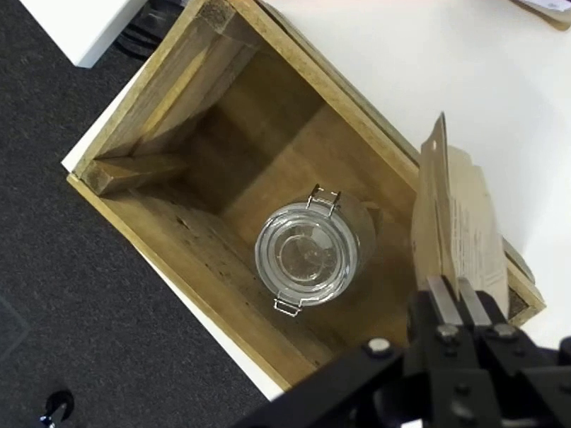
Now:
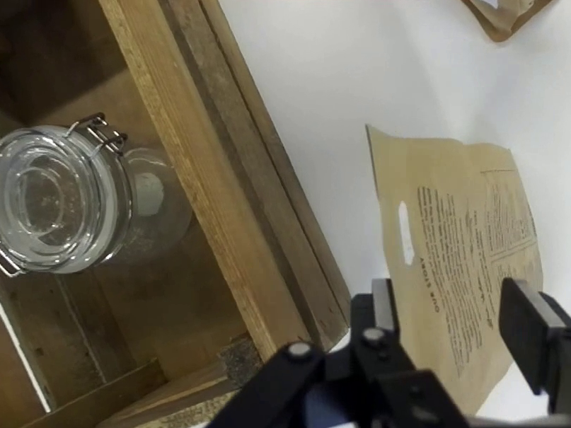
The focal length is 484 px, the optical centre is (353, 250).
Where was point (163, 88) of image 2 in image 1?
[394, 152]
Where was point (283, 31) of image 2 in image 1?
[398, 79]
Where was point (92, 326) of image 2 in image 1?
[326, 338]
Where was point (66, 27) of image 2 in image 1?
[228, 134]
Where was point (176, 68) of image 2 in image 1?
[383, 136]
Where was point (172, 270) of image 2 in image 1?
[368, 278]
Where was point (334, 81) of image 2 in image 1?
[448, 100]
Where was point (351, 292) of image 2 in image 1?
hidden
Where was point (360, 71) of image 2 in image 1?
[466, 87]
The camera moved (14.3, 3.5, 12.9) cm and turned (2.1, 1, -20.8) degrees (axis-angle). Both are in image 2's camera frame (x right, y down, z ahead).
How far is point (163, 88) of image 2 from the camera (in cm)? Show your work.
In image 1: (394, 152)
Lens distortion: small
With the camera's turn undone = (394, 152) rotated by (-2.1, -1, 20.8) degrees = (414, 189)
Disparity in x = 414 - 163 = 251 px
Pixels from centre = 414 - 353 = 61 px
Depth = (focal length * move right - pixels from centre * move ahead) / disparity = (484 * 14.3 - 61 * 12.9) / 251 = (6921.2 - 786.9) / 251 = 6134.3 / 251 = 24.4 cm
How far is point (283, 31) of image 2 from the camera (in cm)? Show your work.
In image 1: (398, 79)
Lens distortion: small
With the camera's turn undone = (398, 79) rotated by (-2.1, -1, 20.8) degrees = (443, 124)
Disparity in x = 443 - 283 = 160 px
Pixels from centre = 443 - 353 = 90 px
Depth = (focal length * move right - pixels from centre * move ahead) / disparity = (484 * 14.3 - 90 * 12.9) / 160 = (6921.2 - 1161) / 160 = 5760.2 / 160 = 36.0 cm
